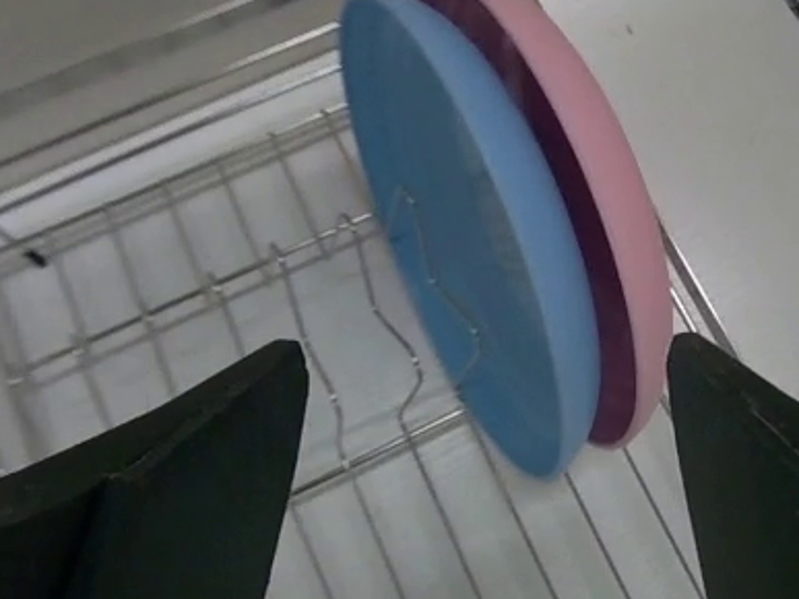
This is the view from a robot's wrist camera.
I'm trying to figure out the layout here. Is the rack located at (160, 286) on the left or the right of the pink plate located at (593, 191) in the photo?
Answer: Left.
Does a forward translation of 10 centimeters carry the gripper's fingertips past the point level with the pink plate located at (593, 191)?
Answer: Yes.
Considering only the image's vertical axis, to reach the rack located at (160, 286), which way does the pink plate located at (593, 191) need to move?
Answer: Down.
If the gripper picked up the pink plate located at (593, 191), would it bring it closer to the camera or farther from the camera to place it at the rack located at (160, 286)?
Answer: Farther.
